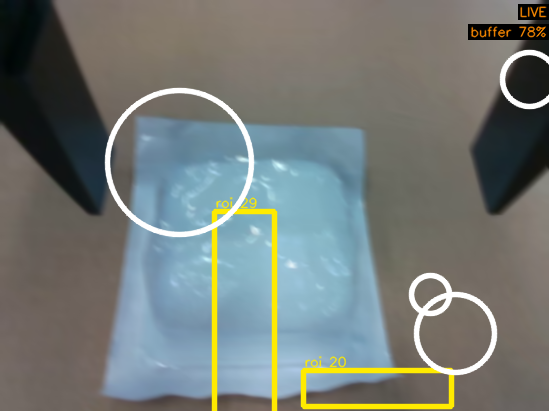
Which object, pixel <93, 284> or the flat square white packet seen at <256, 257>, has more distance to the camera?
pixel <93, 284>
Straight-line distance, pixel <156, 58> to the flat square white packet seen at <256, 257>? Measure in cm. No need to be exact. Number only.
11
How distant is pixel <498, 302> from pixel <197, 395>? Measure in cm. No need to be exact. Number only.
9
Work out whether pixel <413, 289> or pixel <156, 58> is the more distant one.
pixel <156, 58>
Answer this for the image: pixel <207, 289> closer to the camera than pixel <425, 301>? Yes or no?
Yes.
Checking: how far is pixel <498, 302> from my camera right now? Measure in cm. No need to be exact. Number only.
16
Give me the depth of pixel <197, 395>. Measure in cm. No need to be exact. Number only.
13
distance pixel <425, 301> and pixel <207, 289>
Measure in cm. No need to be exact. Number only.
7
